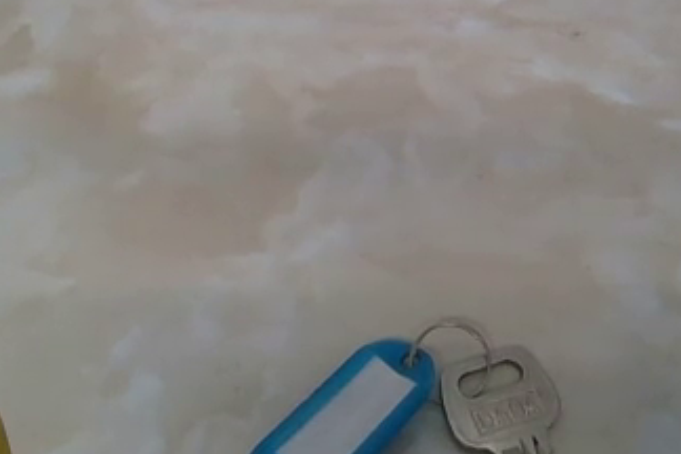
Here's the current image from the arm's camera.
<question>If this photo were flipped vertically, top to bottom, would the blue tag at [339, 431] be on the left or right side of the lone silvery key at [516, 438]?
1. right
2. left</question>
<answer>2</answer>
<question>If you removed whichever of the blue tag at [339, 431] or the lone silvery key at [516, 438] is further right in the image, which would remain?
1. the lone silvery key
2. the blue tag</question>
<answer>2</answer>
